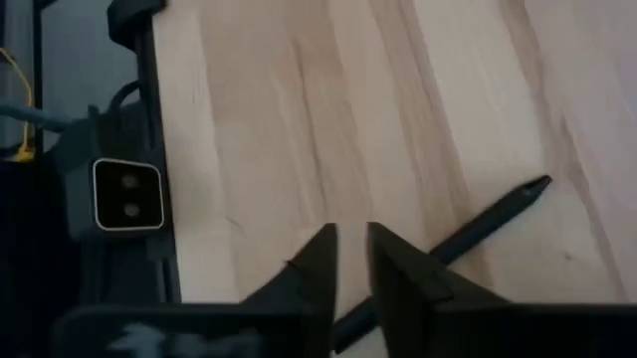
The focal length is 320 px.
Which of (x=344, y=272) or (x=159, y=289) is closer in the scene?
(x=344, y=272)

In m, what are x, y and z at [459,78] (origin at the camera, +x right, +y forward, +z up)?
(0.070, 0.160, 0.051)

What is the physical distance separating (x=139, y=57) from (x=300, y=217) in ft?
0.60

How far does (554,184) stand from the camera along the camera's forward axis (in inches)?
5.55

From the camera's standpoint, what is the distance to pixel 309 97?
0.622 feet

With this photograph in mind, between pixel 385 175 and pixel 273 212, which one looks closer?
pixel 385 175

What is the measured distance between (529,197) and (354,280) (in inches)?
3.59

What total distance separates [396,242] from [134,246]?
0.21m

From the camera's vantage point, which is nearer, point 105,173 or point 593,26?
point 593,26

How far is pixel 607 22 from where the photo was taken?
0.460 ft

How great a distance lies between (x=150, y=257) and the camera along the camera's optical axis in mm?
221

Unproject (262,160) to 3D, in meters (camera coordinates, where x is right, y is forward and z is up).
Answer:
(-0.035, 0.197, 0.012)

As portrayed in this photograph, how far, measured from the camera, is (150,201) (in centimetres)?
20.3

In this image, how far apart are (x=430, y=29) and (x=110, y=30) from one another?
0.800ft

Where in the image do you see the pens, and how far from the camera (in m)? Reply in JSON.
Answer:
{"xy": [468, 239], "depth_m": 0.148}

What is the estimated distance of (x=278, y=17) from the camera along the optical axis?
204mm

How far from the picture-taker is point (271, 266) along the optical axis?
187 millimetres

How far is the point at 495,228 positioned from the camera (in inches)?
5.75
